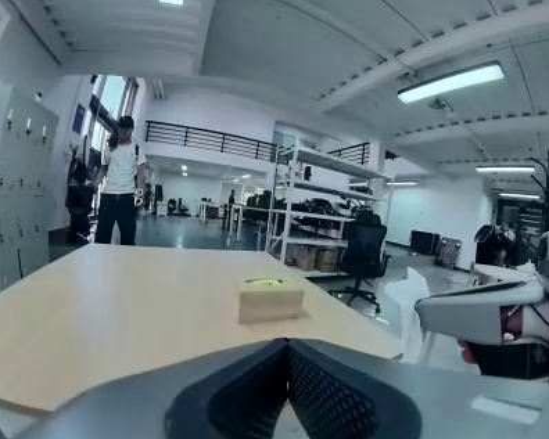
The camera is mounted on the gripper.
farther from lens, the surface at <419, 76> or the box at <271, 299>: The surface at <419, 76>
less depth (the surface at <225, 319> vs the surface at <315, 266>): The surface at <225, 319>
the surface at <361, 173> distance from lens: 11 ft
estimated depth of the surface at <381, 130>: 12 ft
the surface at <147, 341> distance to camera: 1 ft
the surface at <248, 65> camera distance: 8 ft
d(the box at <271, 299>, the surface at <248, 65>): 10 ft
